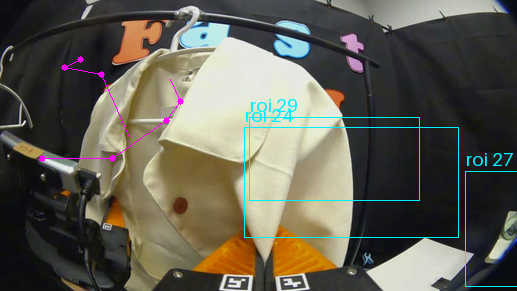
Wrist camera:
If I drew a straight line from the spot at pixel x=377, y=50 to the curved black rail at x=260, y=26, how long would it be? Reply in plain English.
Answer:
It comes to 45.8 inches.
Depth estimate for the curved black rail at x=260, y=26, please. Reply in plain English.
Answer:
That's 10.5 inches.
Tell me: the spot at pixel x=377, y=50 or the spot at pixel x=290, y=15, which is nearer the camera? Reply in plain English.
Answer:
It's the spot at pixel x=290, y=15.
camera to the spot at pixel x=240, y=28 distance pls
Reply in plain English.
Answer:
29.3 inches, roughly.
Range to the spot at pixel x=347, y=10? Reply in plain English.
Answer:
35.2 inches, roughly.
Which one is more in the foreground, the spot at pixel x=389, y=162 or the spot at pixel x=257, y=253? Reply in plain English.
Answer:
The spot at pixel x=257, y=253 is closer.
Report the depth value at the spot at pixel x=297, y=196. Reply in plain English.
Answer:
Roughly 6.2 inches from the viewpoint.
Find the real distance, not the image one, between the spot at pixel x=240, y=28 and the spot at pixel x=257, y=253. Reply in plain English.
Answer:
I'd say 37.7 inches.
